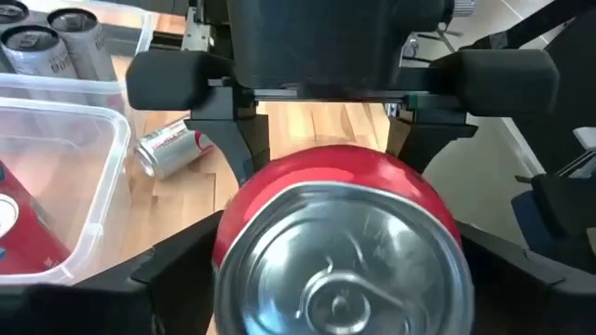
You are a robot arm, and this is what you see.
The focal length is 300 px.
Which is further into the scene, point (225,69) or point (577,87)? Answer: point (577,87)
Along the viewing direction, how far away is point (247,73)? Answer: approx. 0.09 meters
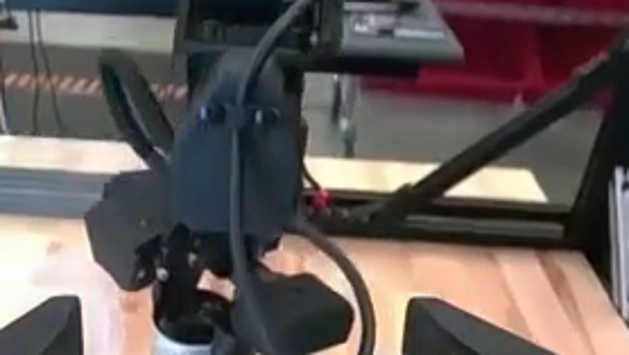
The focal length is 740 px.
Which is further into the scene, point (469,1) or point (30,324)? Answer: point (469,1)
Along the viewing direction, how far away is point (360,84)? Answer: approx. 2.95 meters
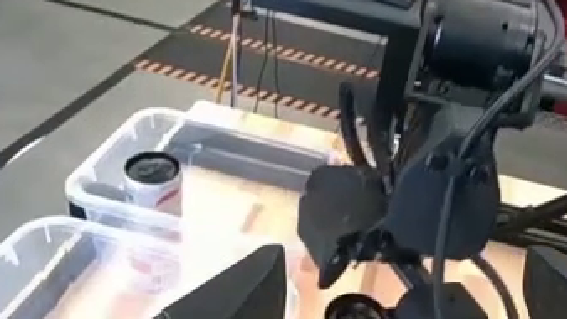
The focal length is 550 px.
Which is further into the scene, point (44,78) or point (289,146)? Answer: point (44,78)
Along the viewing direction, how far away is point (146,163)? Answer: approx. 0.58 meters
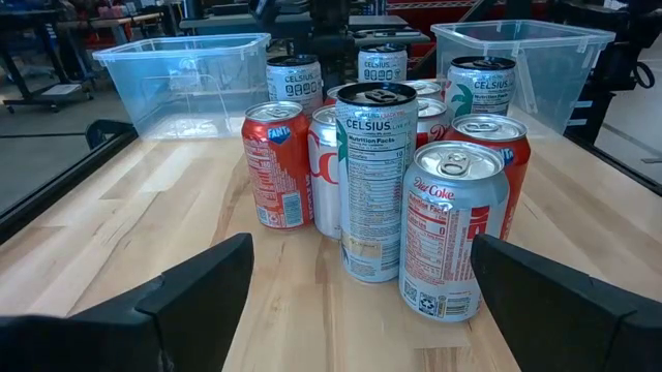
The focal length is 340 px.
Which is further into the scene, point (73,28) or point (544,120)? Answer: point (73,28)
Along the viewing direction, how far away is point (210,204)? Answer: approx. 0.40 meters
